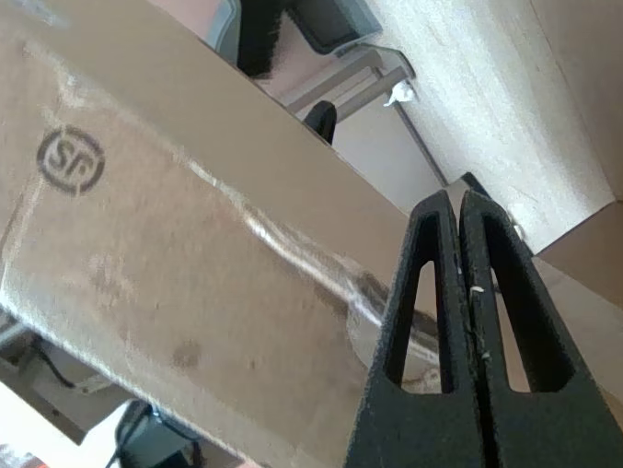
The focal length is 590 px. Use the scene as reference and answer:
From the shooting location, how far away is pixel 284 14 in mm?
1035

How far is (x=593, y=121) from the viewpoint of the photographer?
15.12 inches

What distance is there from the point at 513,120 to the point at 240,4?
51.1 centimetres

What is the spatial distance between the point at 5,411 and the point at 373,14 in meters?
0.77

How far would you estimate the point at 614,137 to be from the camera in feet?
1.21

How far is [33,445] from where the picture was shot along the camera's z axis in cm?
94.4

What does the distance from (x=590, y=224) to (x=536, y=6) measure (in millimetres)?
164

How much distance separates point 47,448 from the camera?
37.03 inches

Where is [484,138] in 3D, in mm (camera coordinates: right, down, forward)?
(202, -112, 675)

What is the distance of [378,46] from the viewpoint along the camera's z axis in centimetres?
90.8

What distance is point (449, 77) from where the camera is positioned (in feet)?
2.17

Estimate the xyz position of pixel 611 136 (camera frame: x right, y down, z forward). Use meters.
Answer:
(0.199, -0.065, 0.371)

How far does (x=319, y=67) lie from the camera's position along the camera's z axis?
1082mm

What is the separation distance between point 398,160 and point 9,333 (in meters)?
0.68

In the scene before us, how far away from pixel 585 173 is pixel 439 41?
0.24m

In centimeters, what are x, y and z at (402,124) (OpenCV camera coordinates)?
(16.9, -20.2, 108.9)

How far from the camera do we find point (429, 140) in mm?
1020
